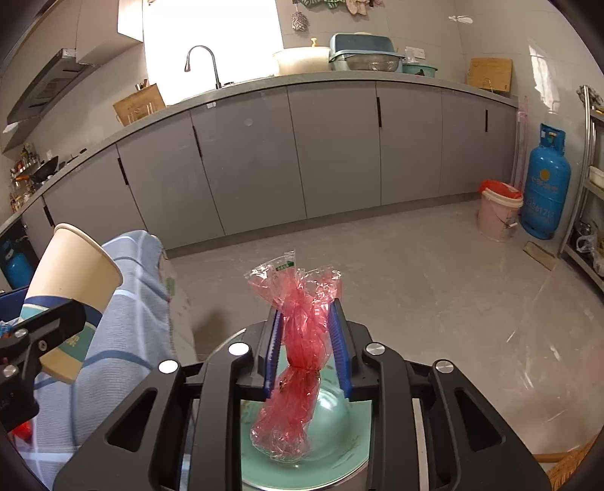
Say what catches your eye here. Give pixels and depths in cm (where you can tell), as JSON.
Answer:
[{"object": "crumpled red plastic wrapper", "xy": [299, 340], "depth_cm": 11.3}, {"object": "pink bucket", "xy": [498, 215], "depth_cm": 83.4}, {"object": "blue gas cylinder", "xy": [545, 188]}, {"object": "green bowl", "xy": [339, 442]}]

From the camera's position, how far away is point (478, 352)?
0.517m

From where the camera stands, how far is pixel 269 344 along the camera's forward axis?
0.273 ft

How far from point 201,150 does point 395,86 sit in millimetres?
937

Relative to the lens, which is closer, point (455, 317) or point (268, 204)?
point (455, 317)

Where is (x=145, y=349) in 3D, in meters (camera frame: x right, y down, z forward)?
(-0.169, 0.108, 0.191)

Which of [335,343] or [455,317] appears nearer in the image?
[335,343]

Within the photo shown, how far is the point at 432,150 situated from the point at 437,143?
53 mm

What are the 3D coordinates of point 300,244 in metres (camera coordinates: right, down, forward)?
(-0.011, -0.018, 1.126)

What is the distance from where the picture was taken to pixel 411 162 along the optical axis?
3.482 ft

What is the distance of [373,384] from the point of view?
62 mm

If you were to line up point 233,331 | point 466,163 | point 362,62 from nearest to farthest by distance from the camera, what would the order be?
point 233,331 < point 362,62 < point 466,163

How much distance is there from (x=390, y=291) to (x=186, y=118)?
1092 mm

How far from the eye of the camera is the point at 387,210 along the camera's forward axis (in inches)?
47.63

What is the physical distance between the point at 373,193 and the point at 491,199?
0.625 m

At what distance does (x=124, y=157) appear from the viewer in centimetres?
81.3

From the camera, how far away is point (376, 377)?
65mm

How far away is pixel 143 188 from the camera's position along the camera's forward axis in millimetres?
922
